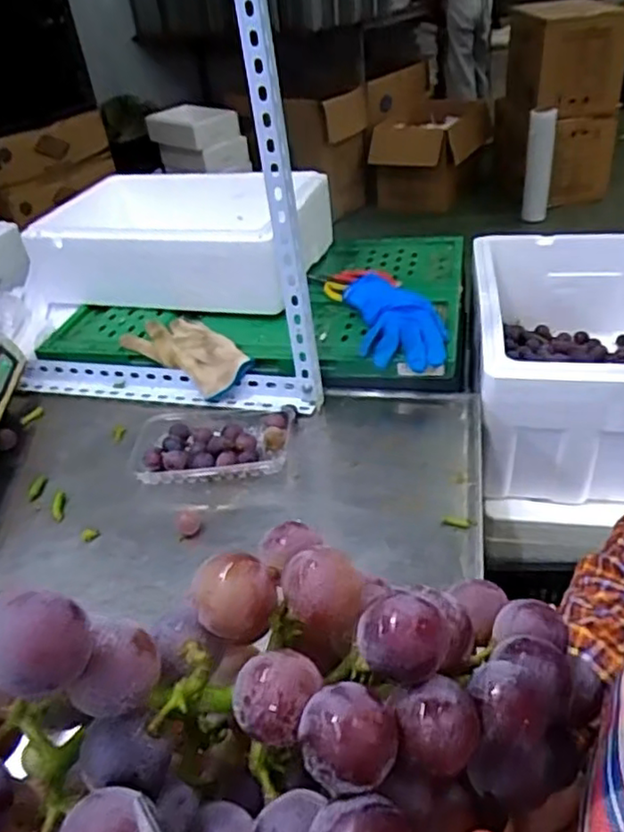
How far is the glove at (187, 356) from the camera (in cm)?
90.5
